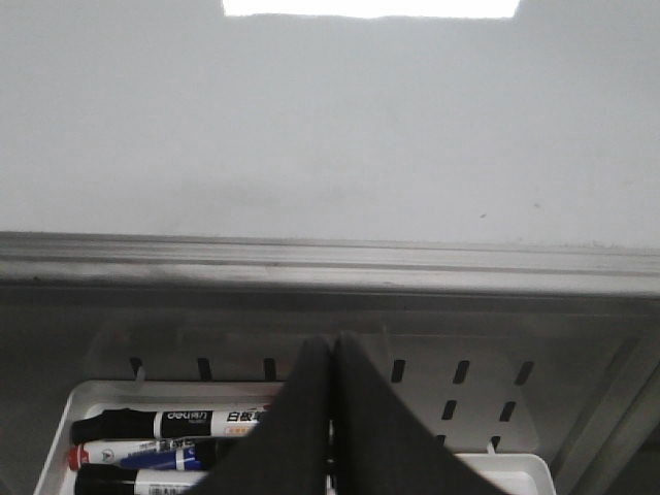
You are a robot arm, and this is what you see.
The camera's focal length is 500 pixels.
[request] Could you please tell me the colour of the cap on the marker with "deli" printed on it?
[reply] The cap is black.
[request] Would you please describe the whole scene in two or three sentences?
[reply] A smooth, pale panel fills the upper part of the view, with a metallic ledge running along its lower edge. Below it, several markers lie in a shallow tray in front of a surface with rows of slots. Part of a gripper reaches up from the bottom of the view.
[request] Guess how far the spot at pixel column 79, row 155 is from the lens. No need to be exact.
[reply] Maybe 196 mm.
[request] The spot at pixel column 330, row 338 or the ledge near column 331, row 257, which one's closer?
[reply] The ledge near column 331, row 257 is nearer the lens.
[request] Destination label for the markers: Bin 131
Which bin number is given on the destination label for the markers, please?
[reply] Bin 131
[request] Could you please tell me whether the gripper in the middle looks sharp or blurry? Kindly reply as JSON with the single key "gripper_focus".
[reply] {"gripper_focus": "blurry"}
